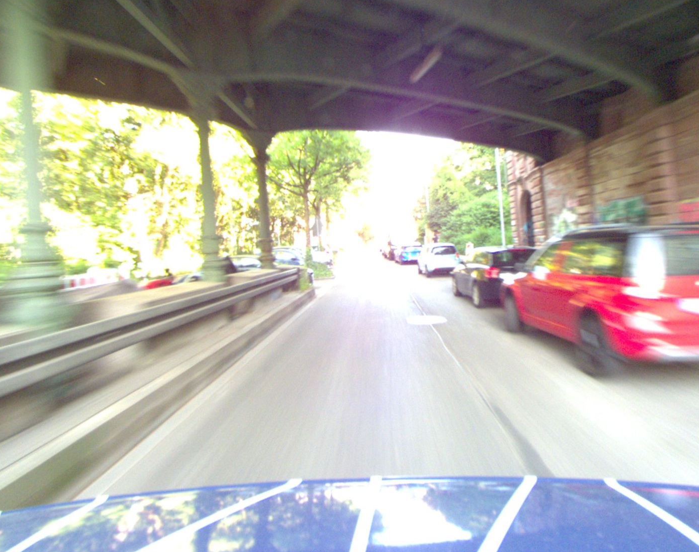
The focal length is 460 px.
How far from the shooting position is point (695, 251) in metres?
4.14

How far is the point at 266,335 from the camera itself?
832cm

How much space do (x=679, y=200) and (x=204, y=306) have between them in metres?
10.8

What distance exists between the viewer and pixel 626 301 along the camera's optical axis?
424 cm

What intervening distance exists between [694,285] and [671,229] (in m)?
7.77

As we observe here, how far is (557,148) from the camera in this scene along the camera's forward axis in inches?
747

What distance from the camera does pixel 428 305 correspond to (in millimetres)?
12261

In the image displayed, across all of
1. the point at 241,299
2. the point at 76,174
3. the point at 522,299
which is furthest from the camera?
the point at 76,174

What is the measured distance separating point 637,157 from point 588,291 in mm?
9328

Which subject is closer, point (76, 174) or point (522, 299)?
point (522, 299)

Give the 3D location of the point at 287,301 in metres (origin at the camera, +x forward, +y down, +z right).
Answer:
(11.94, 0.62, -1.54)

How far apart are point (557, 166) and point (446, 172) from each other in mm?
24086

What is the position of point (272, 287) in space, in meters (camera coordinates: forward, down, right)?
(10.78, 0.23, -1.74)

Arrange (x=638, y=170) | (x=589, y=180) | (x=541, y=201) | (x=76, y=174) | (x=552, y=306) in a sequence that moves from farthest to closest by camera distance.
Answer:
(x=76, y=174)
(x=541, y=201)
(x=589, y=180)
(x=638, y=170)
(x=552, y=306)

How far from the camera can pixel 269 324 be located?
856cm

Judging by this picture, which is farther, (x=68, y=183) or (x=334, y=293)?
(x=68, y=183)

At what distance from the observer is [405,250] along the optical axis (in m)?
29.8

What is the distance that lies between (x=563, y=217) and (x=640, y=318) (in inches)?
565

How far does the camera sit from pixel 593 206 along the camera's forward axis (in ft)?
47.8

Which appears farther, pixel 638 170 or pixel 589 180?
pixel 589 180

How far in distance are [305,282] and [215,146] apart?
14.1 metres

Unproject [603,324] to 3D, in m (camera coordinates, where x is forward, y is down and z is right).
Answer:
(4.48, 0.48, 2.58)

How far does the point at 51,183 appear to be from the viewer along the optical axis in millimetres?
21316
